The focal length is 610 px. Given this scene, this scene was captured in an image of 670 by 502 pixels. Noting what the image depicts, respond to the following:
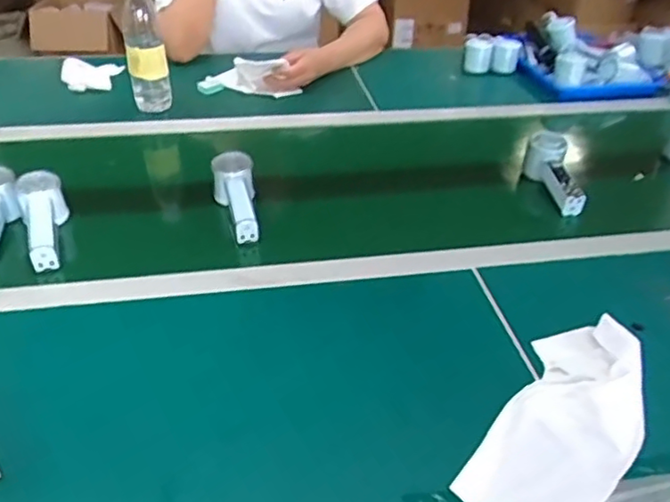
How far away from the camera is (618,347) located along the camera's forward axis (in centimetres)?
61.5

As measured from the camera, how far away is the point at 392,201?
1.49m

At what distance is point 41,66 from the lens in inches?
48.44

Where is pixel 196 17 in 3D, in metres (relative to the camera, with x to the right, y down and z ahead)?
(-0.303, -0.512, 1.330)

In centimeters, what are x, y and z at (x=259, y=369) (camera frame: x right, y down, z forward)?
(-9.0, 14.3, 72.9)

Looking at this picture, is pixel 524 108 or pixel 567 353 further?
pixel 524 108

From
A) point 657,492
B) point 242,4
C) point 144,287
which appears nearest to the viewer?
point 657,492

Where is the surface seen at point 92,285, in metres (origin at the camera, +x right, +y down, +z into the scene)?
(-0.291, 0.041, 0.728)

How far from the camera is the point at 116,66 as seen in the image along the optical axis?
1286 millimetres

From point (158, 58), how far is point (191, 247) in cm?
38.1

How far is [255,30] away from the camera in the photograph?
1447mm

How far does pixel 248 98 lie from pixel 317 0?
1.336 feet

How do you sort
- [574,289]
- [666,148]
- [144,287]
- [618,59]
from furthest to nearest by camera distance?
1. [618,59]
2. [666,148]
3. [574,289]
4. [144,287]

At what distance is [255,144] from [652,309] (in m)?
1.16

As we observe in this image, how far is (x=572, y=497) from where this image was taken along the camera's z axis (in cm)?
54.3

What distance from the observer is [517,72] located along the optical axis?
1386mm

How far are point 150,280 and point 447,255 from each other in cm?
37.0

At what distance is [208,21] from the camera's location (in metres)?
1.34

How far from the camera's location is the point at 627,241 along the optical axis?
0.84m

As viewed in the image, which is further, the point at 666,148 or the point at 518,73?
the point at 518,73

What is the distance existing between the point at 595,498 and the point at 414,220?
973mm

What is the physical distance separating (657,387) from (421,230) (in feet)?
2.15

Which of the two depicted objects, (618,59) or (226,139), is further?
(226,139)
